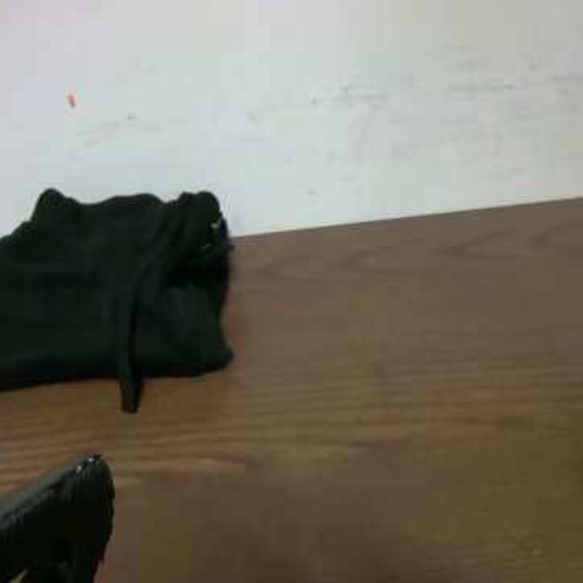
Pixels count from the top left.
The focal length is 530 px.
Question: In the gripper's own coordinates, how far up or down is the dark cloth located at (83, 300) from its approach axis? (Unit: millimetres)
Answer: 113 millimetres down

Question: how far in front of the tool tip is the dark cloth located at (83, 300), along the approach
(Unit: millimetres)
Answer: 293 millimetres

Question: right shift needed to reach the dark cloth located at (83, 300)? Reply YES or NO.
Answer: NO

